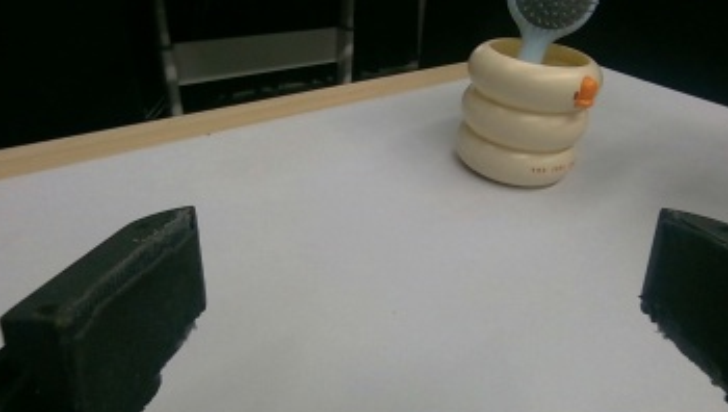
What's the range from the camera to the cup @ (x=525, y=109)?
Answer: 12.7in
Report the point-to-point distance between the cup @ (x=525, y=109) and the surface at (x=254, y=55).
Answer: 63.7in
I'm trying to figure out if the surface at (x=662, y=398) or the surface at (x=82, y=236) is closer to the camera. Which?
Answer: the surface at (x=662, y=398)
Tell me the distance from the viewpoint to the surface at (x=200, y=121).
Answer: 18.5in
